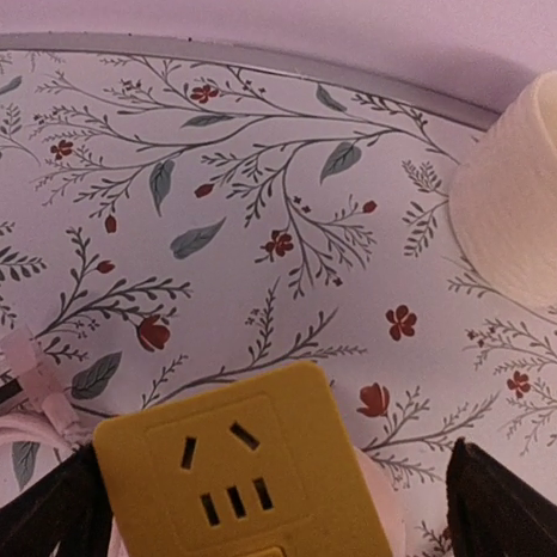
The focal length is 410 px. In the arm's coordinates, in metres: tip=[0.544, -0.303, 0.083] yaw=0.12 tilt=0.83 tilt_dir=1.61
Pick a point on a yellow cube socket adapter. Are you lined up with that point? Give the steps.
Yellow cube socket adapter: at (240, 470)
Going straight down, the gripper lands at: (279, 471)
Gap right in the image: about -0.010 m
Gap up in the image: about 0.001 m
Image right, in the arm's axes = (cos(yaw), sin(yaw)) = (cos(0.12), sin(0.12)) = (0.993, 0.120)
Image up, in the arm's axes = (-sin(yaw), cos(yaw)) = (-0.120, 0.993)
Move = gap right * image right + gap up * image up = -0.010 * (0.993, 0.120) + 0.001 * (-0.120, 0.993) = (-0.010, 0.000) m
Goal = tip + move = (0.544, -0.303) + (-0.010, 0.000) = (0.534, -0.303) m
Distance to move = sqrt((-0.010)^2 + 0.000^2) = 0.010 m
Lined up (within 0.02 m)? 0.010 < 0.02, so yes
